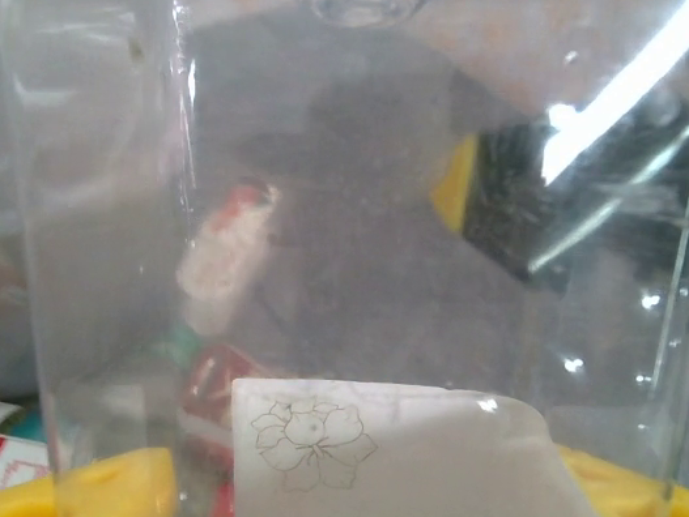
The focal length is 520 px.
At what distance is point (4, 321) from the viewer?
0.26 m

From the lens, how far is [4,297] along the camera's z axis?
0.24 meters

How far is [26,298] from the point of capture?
253 mm

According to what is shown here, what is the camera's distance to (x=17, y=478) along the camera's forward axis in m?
0.26
